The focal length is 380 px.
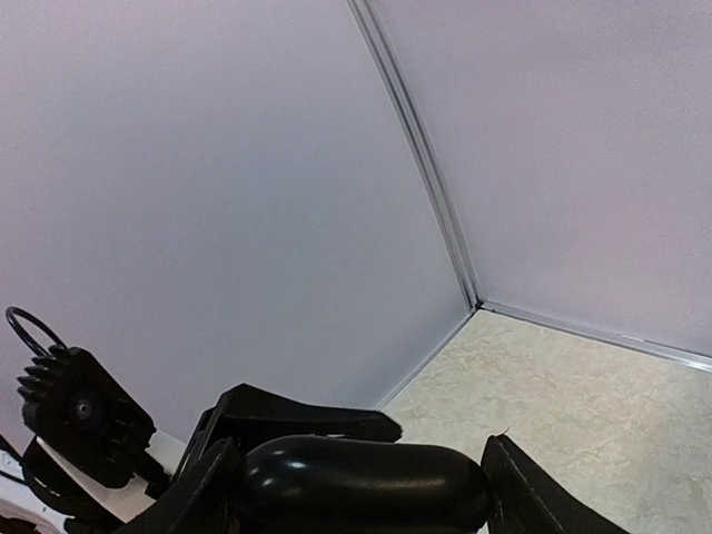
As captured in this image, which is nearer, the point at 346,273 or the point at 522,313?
the point at 346,273

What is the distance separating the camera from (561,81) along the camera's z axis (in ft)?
1.43

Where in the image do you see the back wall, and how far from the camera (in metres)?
(200, 189), 0.509 metres

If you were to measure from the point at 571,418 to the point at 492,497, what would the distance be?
0.56 m

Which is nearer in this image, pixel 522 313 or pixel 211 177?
pixel 211 177

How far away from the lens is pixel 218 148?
514mm

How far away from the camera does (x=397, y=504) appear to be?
0.07 metres

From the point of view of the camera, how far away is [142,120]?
0.44 m

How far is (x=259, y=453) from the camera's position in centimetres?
8.0

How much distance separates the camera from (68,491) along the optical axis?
0.459 ft

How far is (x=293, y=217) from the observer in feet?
1.97

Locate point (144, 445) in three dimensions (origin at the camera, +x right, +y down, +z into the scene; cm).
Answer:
(-8.8, 7.4, 12.8)

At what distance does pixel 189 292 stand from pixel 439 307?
0.53 meters

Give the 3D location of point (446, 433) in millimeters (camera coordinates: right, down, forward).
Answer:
(149, 280, 582)

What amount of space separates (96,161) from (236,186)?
0.699 ft

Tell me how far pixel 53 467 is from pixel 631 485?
59.8 cm

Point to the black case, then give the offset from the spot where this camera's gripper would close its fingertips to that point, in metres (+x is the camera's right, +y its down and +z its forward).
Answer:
(356,484), offset (-0.001, -0.005, -0.020)

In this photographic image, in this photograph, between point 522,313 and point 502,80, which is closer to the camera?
point 502,80

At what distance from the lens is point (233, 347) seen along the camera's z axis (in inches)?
22.40
